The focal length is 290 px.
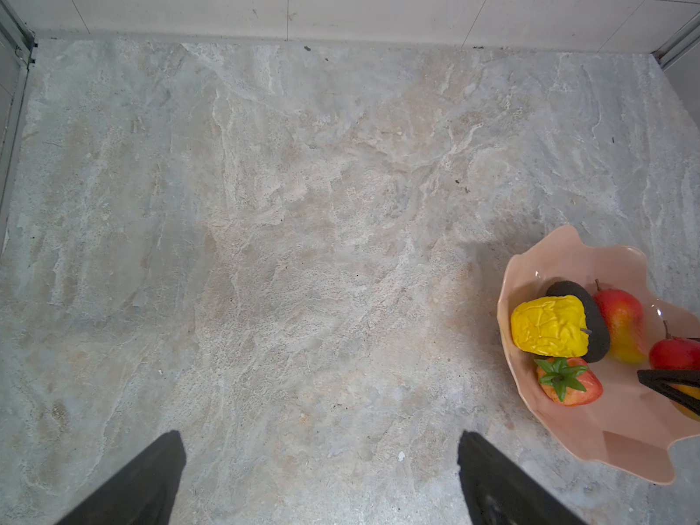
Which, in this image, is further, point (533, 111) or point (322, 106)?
point (533, 111)

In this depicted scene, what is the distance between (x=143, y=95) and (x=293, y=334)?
0.37 meters

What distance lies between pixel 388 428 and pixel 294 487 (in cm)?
11.0

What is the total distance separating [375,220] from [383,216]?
1.3cm

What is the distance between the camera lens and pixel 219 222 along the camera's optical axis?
35.4cm

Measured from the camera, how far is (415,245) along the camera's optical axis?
15.70 inches

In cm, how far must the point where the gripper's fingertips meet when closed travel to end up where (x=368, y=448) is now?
25.5

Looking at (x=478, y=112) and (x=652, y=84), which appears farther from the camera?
(x=652, y=84)

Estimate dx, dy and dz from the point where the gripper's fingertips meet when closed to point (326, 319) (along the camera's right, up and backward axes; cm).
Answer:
(-2.0, -0.9, -24.7)

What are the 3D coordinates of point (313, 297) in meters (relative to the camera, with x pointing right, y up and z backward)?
(-0.045, -0.039, -0.345)

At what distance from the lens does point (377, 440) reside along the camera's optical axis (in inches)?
12.33

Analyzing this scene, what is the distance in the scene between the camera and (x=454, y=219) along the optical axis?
0.43 metres

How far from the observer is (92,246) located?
1.031 feet

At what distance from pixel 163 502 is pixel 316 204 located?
1.117ft

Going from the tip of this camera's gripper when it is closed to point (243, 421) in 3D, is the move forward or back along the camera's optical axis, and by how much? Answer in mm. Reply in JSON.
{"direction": "forward", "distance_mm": 199}

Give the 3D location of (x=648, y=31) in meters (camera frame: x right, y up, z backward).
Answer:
(0.556, 0.405, -0.621)

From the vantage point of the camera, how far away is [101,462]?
25.6cm

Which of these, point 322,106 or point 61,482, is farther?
point 322,106

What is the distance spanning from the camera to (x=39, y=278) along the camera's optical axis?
0.29 m

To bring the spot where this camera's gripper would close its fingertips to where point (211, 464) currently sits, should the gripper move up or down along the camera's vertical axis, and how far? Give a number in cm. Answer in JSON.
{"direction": "down", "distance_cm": 13.3}

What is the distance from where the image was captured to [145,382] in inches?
11.17

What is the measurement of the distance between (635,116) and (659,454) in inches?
21.66

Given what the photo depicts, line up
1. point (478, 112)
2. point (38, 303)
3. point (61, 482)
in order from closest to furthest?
point (61, 482)
point (38, 303)
point (478, 112)

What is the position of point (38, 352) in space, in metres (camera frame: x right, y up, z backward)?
(-0.320, -0.086, -0.272)

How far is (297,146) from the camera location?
413 mm

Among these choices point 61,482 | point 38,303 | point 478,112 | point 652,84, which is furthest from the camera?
point 652,84

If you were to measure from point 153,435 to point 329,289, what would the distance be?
0.23 m
